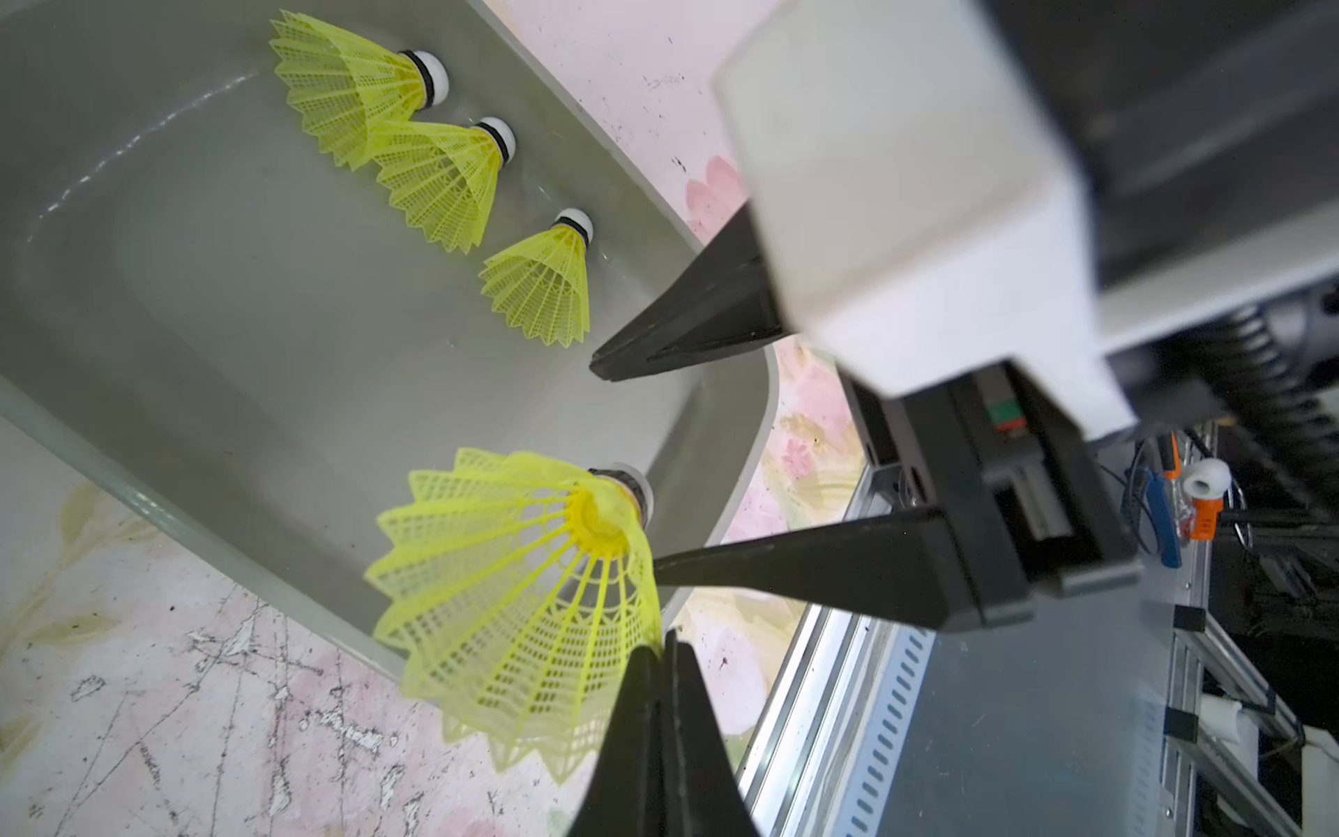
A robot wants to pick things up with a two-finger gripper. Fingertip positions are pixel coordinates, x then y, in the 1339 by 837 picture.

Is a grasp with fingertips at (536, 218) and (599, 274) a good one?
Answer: Yes

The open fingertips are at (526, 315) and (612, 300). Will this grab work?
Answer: Yes

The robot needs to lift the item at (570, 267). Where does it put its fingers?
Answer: [[520, 223], [595, 352]]

